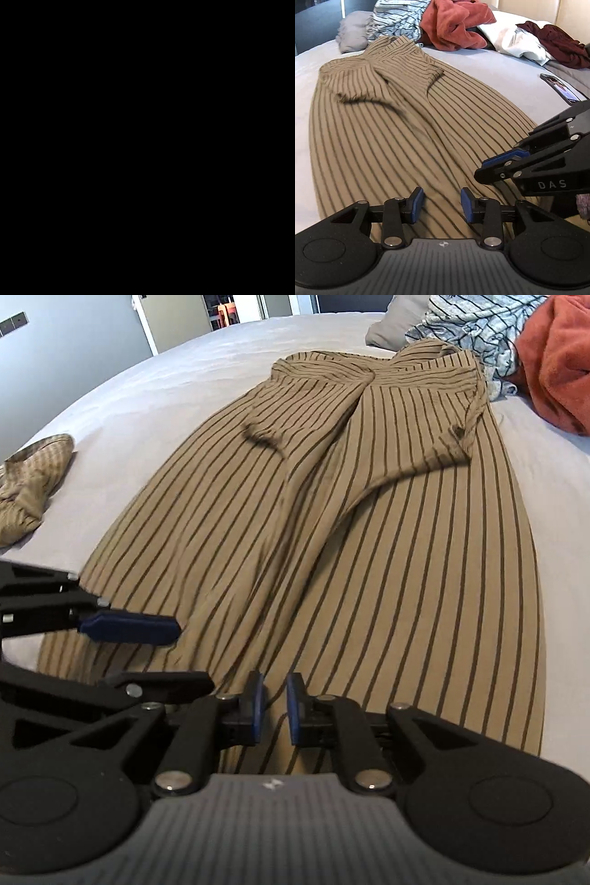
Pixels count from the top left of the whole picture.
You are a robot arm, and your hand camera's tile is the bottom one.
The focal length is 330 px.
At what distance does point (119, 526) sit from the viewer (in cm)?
24.4

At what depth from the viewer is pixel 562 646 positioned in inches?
5.97

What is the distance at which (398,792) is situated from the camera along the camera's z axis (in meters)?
0.053

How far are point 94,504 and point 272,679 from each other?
283mm

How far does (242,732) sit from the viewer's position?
89 millimetres

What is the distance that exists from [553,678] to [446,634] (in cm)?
7.4

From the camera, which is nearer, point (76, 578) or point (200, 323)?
point (76, 578)

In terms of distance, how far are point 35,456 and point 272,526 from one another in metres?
0.410

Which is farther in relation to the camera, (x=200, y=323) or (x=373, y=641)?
(x=200, y=323)

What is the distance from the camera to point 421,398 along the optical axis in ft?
1.011

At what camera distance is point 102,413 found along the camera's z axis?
1.878ft

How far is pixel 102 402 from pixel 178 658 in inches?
32.08

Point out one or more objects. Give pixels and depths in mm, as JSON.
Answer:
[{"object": "dress", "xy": [372, 549], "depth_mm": 204}, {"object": "small crumpled striped cloth", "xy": [13, 495], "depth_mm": 305}]

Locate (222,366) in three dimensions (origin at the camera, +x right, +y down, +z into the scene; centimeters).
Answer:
(-15.1, -48.9, 61.4)

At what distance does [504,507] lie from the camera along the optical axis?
19.9 centimetres

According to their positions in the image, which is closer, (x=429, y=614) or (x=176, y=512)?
(x=429, y=614)

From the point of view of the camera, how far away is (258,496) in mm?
243

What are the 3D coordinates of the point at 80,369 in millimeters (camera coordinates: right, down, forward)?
(-1187, -1272, 1338)
